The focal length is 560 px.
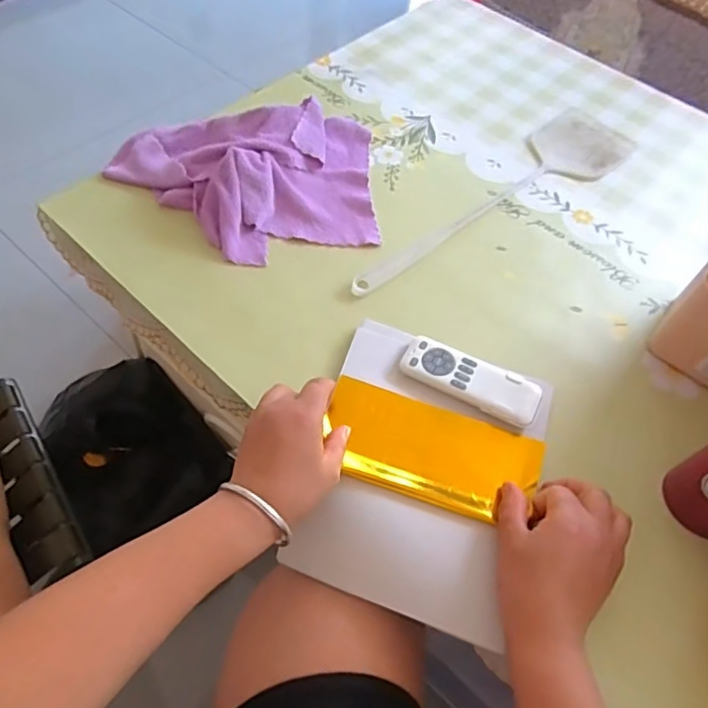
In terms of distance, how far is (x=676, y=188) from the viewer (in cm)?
72.2

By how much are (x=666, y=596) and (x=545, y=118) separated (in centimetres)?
60.5

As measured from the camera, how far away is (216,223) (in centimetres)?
59.6

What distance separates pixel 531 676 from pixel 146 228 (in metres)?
0.545

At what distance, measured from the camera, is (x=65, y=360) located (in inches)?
55.52

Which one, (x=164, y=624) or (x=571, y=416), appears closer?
(x=164, y=624)

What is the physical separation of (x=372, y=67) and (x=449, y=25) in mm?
179

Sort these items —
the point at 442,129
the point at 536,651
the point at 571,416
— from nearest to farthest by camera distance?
the point at 536,651 → the point at 571,416 → the point at 442,129

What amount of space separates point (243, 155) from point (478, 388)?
1.154 feet

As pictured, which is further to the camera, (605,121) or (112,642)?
(605,121)

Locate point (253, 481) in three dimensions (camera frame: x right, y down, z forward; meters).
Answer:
(-0.074, 0.094, 0.401)

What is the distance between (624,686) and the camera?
0.437 metres

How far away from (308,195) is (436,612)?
0.450 m

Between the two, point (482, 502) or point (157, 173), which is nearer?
point (482, 502)

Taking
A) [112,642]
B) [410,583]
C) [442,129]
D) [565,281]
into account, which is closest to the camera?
[112,642]

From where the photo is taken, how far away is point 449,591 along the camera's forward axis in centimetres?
41.8

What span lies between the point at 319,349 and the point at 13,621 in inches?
12.87

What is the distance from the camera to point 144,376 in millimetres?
780

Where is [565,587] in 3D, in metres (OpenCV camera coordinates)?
(0.141, 0.157, 0.374)

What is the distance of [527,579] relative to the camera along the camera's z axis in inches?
15.26

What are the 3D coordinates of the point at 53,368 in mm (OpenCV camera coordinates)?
(-781, 38, 1398)

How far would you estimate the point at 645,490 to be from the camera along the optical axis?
501 millimetres

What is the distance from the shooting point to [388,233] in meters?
0.629
